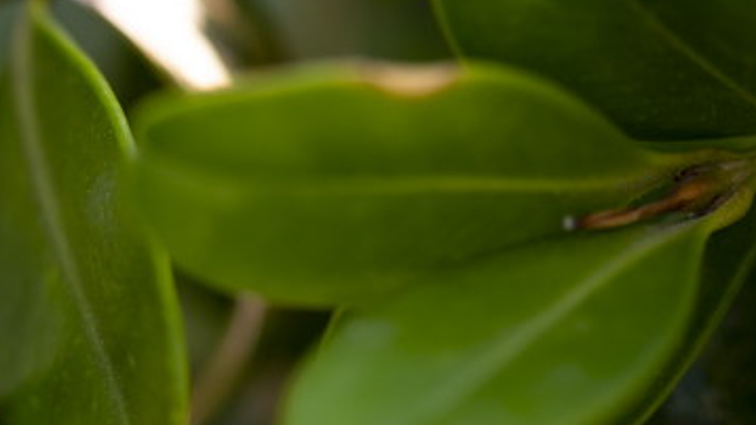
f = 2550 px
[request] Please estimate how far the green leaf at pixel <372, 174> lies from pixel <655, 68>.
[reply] 1.1 cm.
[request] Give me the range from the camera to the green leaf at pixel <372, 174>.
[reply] 7.0 cm.
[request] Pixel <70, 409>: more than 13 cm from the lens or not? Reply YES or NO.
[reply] NO.
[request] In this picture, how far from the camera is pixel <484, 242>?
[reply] 7.3 cm.
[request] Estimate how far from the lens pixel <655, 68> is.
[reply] 7.5 cm.
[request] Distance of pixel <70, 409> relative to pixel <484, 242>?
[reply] 1.3 cm.
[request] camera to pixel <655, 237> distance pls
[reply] 7.4 cm.
